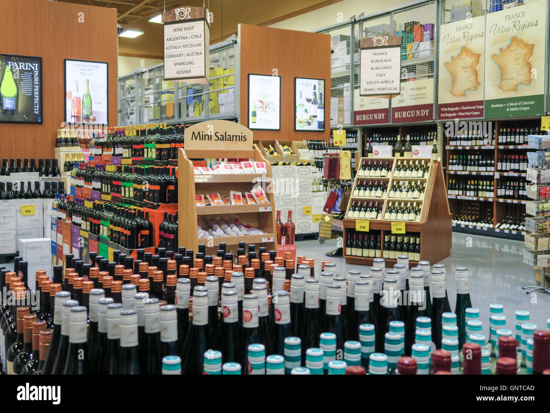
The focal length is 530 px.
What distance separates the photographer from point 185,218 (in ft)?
14.1

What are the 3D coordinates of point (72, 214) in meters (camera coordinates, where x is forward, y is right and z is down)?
(5.92, -2.28, 0.09)

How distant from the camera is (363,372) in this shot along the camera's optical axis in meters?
1.16

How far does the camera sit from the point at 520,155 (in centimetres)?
946

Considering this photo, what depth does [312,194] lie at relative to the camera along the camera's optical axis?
9.16 m

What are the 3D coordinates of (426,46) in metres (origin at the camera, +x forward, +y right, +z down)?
(10.53, 3.02, -3.20)

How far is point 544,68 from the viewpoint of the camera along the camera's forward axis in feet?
27.9

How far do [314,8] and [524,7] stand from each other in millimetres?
8208

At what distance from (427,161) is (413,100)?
4.09 m

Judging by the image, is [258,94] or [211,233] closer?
[211,233]

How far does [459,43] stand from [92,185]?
7.30m

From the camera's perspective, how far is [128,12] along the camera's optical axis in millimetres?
17350

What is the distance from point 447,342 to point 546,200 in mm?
5037

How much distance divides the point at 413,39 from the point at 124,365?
420 inches

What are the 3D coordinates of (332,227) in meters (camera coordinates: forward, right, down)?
(7.73, 0.85, 0.30)

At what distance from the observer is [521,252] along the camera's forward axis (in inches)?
315

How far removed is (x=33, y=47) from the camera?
8.59 meters

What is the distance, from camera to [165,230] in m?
4.36

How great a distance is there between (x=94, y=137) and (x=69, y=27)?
187cm
